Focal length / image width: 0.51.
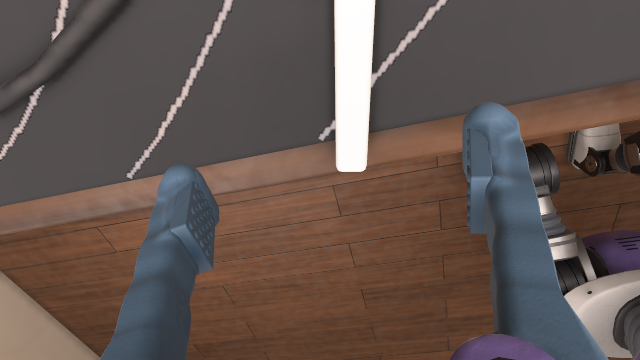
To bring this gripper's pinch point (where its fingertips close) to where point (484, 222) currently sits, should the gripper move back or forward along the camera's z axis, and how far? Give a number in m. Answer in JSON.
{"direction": "back", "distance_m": 0.038}

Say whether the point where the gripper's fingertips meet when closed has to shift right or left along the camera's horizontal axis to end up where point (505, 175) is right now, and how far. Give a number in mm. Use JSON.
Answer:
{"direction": "right", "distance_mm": 46}

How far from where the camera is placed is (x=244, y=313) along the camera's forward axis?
1.70m

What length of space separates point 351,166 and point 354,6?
12.8 centimetres

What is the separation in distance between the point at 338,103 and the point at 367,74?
0.03 m

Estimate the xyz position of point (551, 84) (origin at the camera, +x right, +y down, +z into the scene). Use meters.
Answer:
(0.184, -0.076, 0.267)

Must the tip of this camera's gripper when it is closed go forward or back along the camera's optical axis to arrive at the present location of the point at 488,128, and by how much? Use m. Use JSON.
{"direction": "back", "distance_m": 0.029}

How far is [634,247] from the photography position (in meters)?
0.68

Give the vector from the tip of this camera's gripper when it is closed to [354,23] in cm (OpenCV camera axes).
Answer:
(2.0, -10.2, 9.7)

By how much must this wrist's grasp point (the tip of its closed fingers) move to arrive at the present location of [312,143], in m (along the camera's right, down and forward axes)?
(-0.010, -0.027, 0.173)

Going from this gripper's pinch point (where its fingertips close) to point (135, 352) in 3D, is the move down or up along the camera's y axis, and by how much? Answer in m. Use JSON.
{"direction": "down", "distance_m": 0.043}

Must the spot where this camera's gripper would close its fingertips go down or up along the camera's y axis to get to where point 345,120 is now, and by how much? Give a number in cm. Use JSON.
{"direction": "up", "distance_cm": 4.2}

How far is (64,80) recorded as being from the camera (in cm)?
28.1

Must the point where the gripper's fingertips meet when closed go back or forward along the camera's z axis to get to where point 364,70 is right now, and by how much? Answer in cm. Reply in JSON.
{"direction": "forward", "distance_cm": 11.5}

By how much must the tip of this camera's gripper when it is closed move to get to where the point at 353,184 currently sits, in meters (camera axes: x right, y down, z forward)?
(0.118, 0.022, 1.081)

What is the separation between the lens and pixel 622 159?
88.7 centimetres

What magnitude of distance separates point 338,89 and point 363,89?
0.063 feet

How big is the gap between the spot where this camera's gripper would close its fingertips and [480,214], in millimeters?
60

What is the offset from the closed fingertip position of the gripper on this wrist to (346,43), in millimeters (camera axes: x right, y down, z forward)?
(15, -91, 105)

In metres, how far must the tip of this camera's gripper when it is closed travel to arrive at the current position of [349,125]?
0.15
